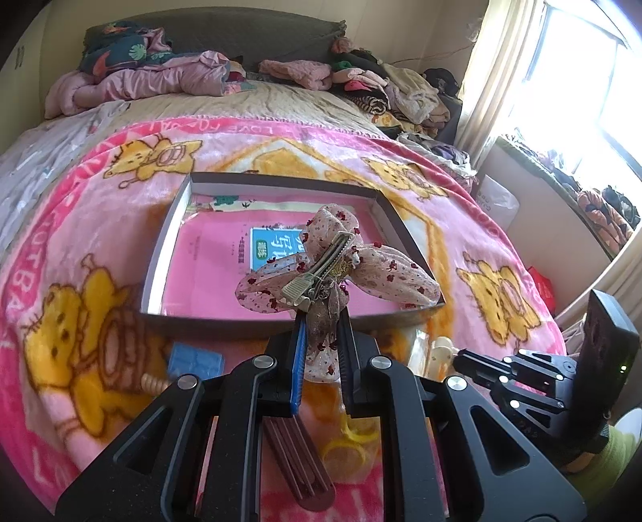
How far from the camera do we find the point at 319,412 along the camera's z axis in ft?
0.59

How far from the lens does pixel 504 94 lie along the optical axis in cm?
103.3

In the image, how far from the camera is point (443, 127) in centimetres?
153.0

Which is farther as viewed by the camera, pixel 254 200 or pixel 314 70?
pixel 314 70

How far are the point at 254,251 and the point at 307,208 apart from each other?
0.12 metres

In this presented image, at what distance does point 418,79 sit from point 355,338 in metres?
2.08

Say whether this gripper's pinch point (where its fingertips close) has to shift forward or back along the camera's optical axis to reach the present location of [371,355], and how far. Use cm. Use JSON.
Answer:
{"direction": "back", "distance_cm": 4.7}

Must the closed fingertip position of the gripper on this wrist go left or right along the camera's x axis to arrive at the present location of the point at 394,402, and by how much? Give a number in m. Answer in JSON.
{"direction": "right", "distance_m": 0.021}

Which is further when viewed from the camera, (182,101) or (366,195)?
(182,101)

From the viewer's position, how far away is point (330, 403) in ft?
0.62

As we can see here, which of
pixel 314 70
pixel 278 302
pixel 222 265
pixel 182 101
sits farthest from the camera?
pixel 314 70

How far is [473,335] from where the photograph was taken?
0.27m

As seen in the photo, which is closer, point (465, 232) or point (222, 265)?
point (222, 265)

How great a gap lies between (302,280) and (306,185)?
0.911 feet

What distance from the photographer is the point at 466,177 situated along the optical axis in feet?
3.93

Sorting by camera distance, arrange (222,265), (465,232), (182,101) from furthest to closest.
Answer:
1. (182,101)
2. (465,232)
3. (222,265)

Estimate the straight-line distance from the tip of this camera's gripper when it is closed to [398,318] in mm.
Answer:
134

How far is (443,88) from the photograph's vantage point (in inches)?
60.02

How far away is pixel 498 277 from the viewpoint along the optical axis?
38.6 centimetres

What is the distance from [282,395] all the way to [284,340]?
29 millimetres

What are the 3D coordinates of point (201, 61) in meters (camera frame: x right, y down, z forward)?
(-0.557, -0.912, 0.788)

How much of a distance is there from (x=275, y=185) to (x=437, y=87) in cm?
201.6

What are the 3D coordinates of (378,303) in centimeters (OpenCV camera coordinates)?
(6.6, 5.4, 27.5)

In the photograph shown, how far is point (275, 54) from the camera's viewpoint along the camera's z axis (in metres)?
1.37

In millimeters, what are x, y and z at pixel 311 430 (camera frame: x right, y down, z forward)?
(-7, 143, 167)

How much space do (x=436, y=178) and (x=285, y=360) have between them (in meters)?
0.68

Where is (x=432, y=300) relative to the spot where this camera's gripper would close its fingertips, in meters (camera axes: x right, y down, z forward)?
(0.065, -0.009, 0.001)
